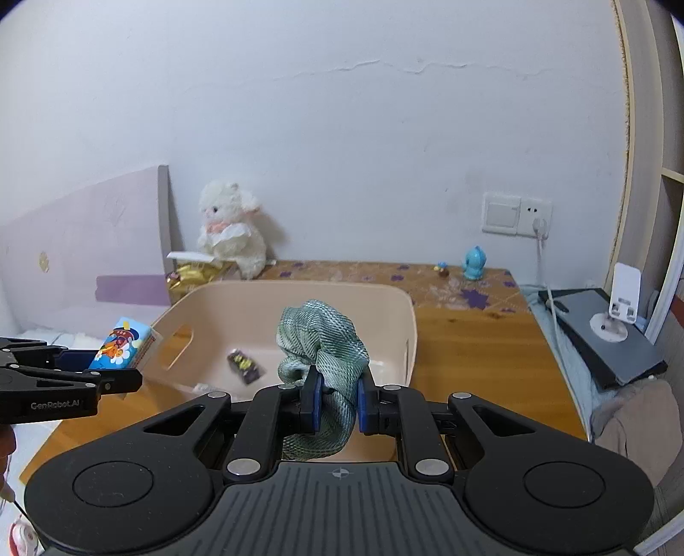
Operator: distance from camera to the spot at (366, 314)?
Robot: 0.408 metres.
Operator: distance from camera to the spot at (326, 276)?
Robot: 0.691 metres.
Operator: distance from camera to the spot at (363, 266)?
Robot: 0.728 metres.
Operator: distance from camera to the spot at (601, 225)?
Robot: 0.576 metres.
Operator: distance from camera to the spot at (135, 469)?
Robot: 0.049 metres.
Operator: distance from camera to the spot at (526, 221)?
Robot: 0.622 metres.
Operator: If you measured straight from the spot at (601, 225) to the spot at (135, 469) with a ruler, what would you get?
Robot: 0.893 metres.
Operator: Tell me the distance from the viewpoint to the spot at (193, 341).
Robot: 0.414 metres.
